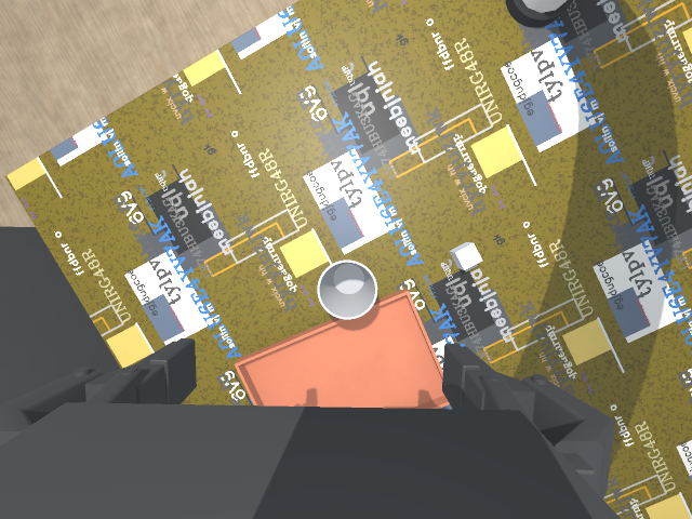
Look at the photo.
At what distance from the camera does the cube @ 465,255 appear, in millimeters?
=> 454 mm
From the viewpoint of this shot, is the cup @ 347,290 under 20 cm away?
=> no
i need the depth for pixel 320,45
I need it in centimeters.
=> 46.0 cm
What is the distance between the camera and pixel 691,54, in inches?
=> 17.6 in
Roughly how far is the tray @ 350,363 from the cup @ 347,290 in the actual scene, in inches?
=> 4.7 in
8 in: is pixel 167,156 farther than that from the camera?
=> yes
